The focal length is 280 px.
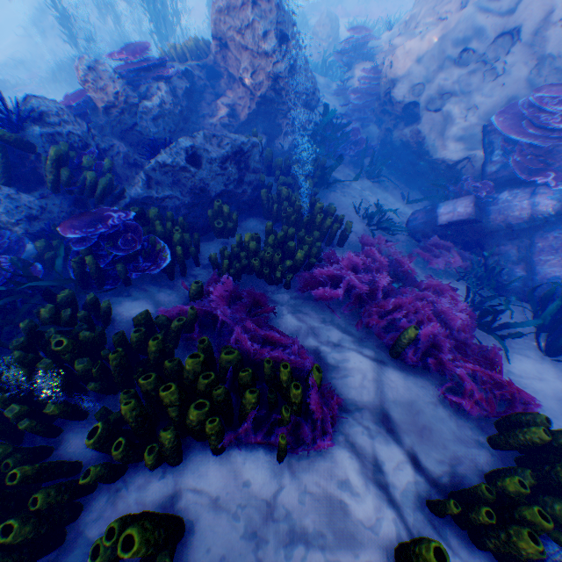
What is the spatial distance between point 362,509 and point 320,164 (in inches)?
290

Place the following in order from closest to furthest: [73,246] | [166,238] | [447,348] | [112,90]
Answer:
1. [447,348]
2. [73,246]
3. [166,238]
4. [112,90]

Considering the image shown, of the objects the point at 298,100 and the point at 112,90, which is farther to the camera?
the point at 298,100

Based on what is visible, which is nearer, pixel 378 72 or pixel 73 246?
pixel 73 246

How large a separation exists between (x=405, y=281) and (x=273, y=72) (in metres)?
5.97

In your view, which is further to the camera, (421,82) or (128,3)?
(128,3)

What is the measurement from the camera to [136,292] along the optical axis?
14.0 ft

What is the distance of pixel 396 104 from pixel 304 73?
289 cm

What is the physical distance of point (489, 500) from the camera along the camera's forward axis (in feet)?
7.24

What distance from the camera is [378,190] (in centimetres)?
881

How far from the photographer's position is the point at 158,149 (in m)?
5.37

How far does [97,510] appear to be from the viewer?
96.1 inches

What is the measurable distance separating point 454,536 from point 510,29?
10209mm

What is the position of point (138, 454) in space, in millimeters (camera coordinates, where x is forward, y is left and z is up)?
(2535, 1287, -1565)

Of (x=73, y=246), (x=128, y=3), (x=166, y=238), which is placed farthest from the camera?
(x=128, y=3)

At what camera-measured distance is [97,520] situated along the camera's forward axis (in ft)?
7.89

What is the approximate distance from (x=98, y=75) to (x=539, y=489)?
29.8ft

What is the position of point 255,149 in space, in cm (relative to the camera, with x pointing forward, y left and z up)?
(598, 53, 279)

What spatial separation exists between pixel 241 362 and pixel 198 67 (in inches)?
339

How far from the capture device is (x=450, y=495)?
96.4 inches

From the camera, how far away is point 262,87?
7367mm

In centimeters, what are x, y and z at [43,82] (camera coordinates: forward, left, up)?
(1434, 1212, 1011)

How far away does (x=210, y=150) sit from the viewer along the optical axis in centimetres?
540
